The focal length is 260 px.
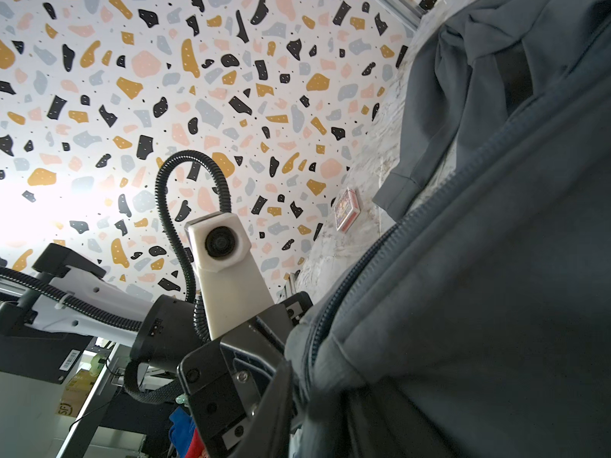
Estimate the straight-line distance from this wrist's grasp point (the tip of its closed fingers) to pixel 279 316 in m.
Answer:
0.079

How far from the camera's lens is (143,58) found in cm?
61.5

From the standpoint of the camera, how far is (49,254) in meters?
0.289

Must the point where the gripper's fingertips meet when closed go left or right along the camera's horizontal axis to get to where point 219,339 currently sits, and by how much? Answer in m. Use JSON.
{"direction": "left", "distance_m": 0.059}

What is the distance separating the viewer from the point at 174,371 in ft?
0.735

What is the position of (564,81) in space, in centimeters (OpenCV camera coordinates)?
(6.4, -3.4, 6.0)

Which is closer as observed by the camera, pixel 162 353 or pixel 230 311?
pixel 230 311

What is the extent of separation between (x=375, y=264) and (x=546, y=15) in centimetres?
30.0

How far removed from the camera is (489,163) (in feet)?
0.207

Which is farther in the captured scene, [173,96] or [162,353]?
[173,96]

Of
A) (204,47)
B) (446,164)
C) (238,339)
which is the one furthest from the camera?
(204,47)

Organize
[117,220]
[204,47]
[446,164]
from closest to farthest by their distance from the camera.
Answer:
[446,164] → [204,47] → [117,220]

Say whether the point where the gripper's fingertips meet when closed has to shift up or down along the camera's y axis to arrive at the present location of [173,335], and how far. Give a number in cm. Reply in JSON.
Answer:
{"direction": "down", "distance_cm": 3.5}

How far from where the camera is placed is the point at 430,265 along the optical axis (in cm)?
7.0

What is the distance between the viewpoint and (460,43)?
351 millimetres

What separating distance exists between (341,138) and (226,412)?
65.4 centimetres

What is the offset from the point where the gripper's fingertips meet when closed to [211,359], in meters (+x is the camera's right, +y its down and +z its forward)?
(-0.063, 0.028, 0.072)

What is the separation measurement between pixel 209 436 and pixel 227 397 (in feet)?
0.072

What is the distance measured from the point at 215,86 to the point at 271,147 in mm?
190

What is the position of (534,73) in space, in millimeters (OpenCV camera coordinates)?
(209, -133, 222)

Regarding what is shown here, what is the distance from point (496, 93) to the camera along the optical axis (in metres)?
0.238

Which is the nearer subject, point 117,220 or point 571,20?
point 571,20

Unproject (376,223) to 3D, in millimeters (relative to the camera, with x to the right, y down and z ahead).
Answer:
(120, -9, 423)

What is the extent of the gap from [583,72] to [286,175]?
673 millimetres

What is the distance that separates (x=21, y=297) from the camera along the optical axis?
269 millimetres

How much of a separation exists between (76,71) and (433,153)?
77.4cm

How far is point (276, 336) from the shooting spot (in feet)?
0.488
